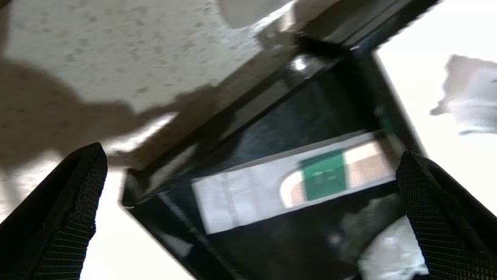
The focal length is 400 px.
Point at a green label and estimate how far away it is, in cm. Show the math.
Position in the image: (321, 168)
Edge pixels: (303, 181), (345, 169)
Apparent size = sqrt((345 - 303)^2 + (181 - 169)^2) = 44 px
Actual size ≈ 2.7 cm
Depth = focal length * actual size / apparent size = 400 * 2.7 / 44 = 24.5 cm
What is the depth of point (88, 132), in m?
0.223
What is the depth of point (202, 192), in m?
0.238
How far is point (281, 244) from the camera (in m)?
0.266
